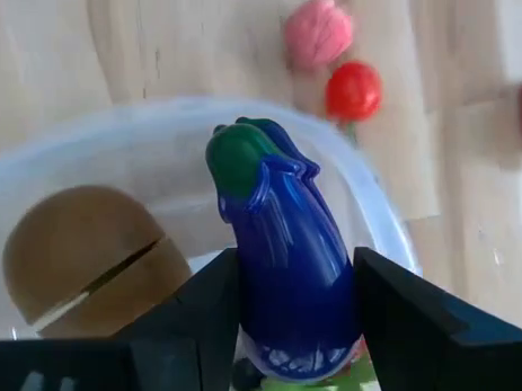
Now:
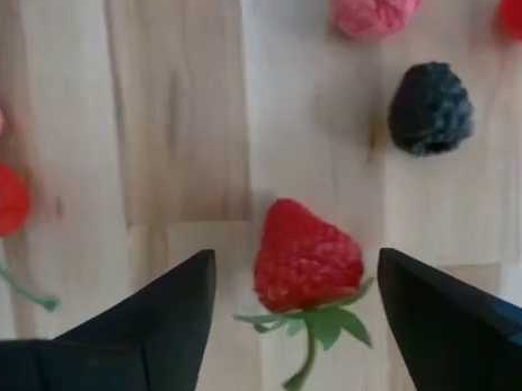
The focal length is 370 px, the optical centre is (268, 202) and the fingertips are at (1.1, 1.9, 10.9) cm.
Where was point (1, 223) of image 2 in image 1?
[371, 107]
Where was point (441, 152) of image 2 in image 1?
out of view
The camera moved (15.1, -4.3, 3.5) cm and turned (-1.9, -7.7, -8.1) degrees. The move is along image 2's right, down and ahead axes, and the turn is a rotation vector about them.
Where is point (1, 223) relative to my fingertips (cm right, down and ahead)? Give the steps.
In image 1: (371, 107)
Lens distortion: small
With the camera's turn undone = (371, 107) rotated by (1.9, 7.7, 8.1) degrees = (442, 109)
Parallax in x = 442 - 1 = 441 px
Pixels from centre = 442 - 268 = 174 px
Depth = (focal length · move right - pixels from centre · move ahead) / parallax = (370 · 15.1 - 174 · 3.5) / 441 = (5587 - 609) / 441 = 4978 / 441 = 11.3 cm
Right of the camera ≈ -8.3 cm
Down from the camera ≈ 0.6 cm
Offset = (right, down, depth) - fingertips = (-8.3, 0.6, 11.3) - (1.1, 1.9, 10.9) = (-9.4, -1.3, 0.4) cm
Between the fingers? no
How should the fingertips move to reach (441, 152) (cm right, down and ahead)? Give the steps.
In image 1: out of view, so can't triangulate
Estimated depth ≈ 10.8 cm
Right of the camera = (x - centre x) · depth / focal length = (441 - 268) · 10.8 / 370 = 5.0 cm
Down from the camera = (y - centre y) · depth / focal length = (152 - 202) · 10.8 / 370 = -1.5 cm
Offset = (right, down, depth) - fingertips = (5.0, -1.5, 10.8) - (1.1, 1.9, 10.9) = (3.9, -3.4, -0.1) cm
Between the fingers? no
